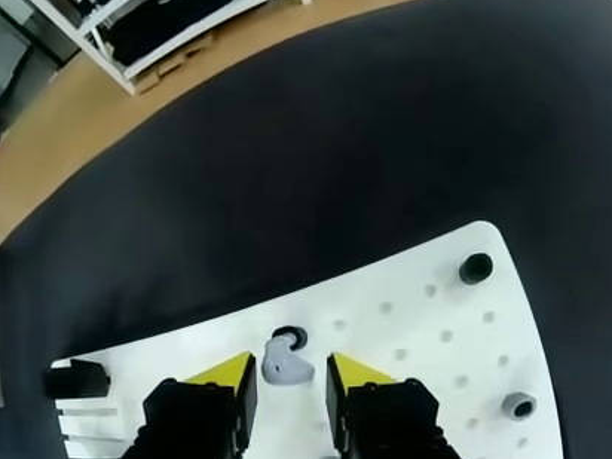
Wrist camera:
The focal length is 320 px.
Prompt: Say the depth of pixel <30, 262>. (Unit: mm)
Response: Depth: 223 mm.

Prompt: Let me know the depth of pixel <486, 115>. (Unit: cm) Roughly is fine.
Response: 15 cm.

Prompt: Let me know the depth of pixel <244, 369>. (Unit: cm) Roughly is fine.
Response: 9 cm from the camera.

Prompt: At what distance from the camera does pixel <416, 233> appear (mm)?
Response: Roughly 136 mm.

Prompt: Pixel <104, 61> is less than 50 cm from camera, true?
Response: no

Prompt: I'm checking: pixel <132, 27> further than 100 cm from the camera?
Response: yes

